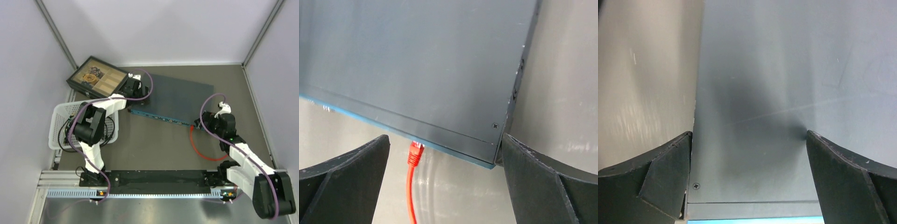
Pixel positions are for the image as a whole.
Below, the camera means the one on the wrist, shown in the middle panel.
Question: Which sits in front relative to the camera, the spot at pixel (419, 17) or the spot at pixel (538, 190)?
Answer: The spot at pixel (538, 190)

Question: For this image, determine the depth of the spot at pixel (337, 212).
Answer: Roughly 78 mm

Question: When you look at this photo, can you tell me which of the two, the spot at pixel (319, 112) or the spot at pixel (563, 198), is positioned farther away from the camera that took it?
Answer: The spot at pixel (319, 112)

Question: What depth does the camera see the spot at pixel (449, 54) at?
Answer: Roughly 186 mm

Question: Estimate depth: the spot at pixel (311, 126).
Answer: Roughly 330 mm

